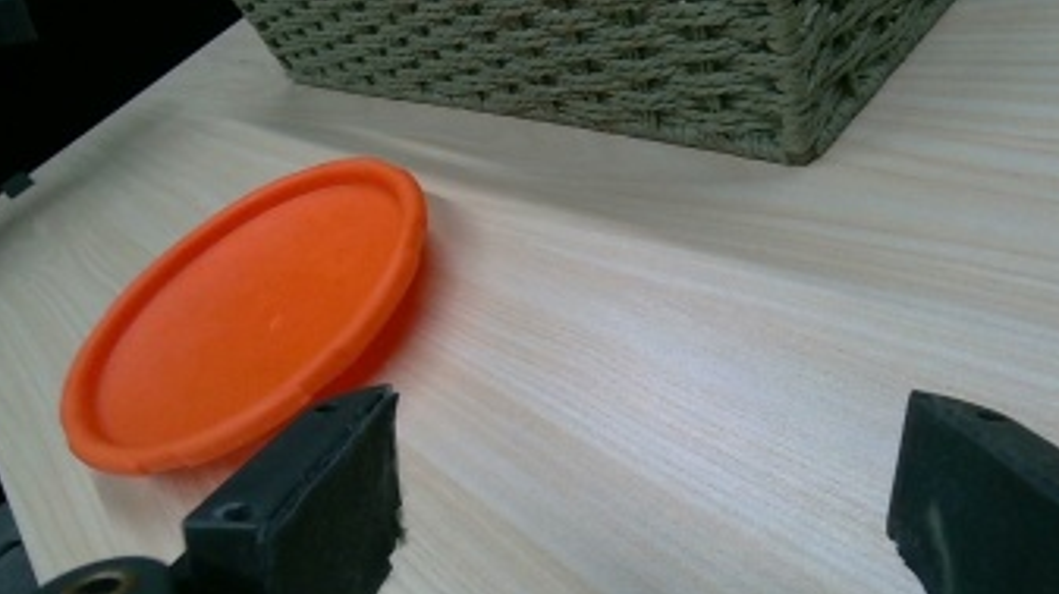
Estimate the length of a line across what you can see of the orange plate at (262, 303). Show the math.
True span ≈ 14.2 cm
Edges: (80, 454), (416, 185)
Span in the image = sqrt((416 - 80)^2 + (454 - 185)^2) = 430 px
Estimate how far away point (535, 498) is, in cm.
17.2
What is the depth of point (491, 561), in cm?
16.5
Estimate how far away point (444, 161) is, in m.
0.30
